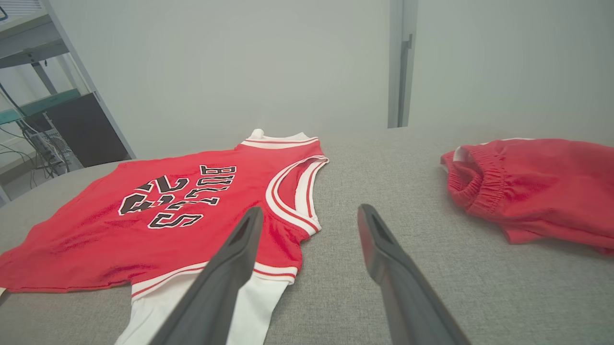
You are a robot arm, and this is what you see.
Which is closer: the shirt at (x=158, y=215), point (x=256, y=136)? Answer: the shirt at (x=158, y=215)
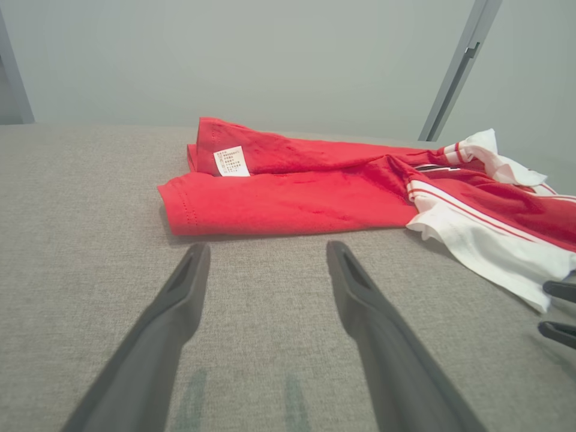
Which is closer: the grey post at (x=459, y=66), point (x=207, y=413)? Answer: point (x=207, y=413)
